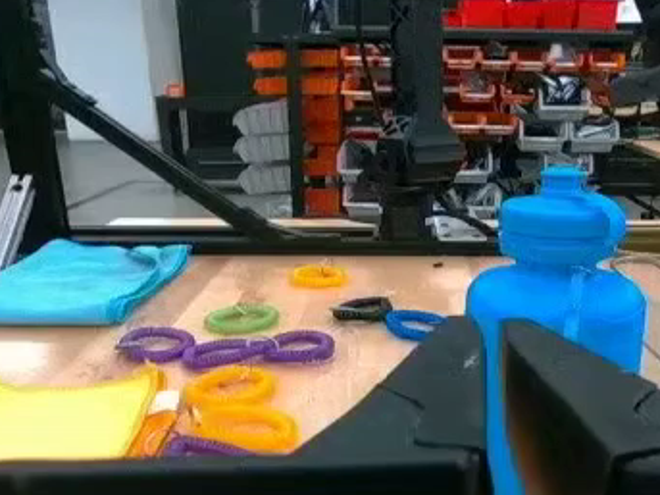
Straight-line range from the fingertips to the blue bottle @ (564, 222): 194 mm.
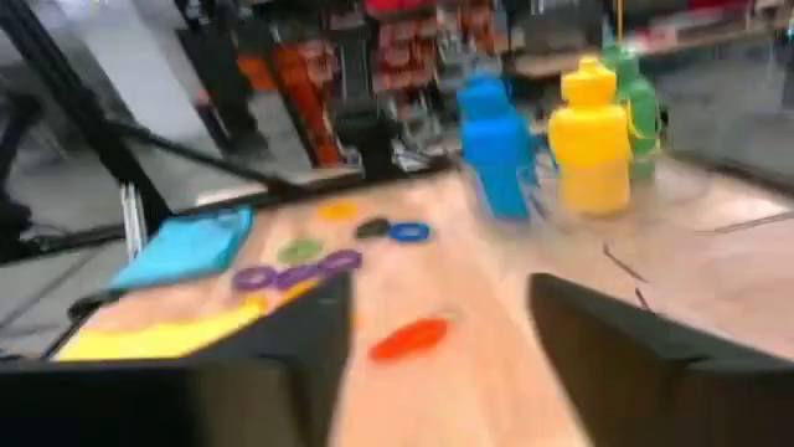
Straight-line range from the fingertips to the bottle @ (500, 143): 408 mm.
